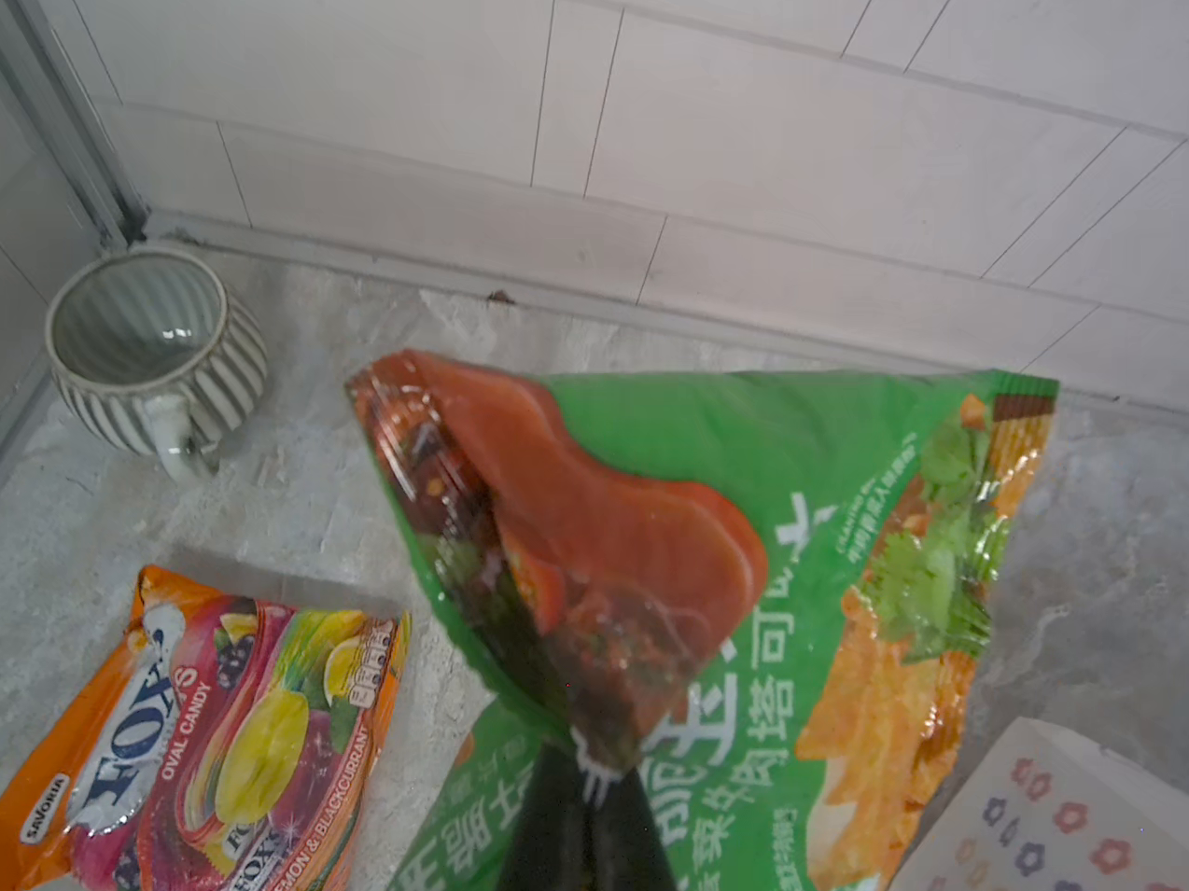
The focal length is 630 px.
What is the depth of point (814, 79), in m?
0.369
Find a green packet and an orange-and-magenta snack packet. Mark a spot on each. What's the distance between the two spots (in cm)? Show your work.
Green packet: at (706, 558), depth: about 9.1 cm
Orange-and-magenta snack packet: at (184, 796), depth: about 26.7 cm
Difference in the image plane: about 23.2 cm
Depth difference = 26.7 - 9.1 = 17.6 cm
Straight-line distance = sqrt(difference in the image plane^2 + depth difference^2) = sqrt(23.2^2 + 17.6^2) = 29.1 cm
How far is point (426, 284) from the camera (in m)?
0.467
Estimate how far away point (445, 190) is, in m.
0.459
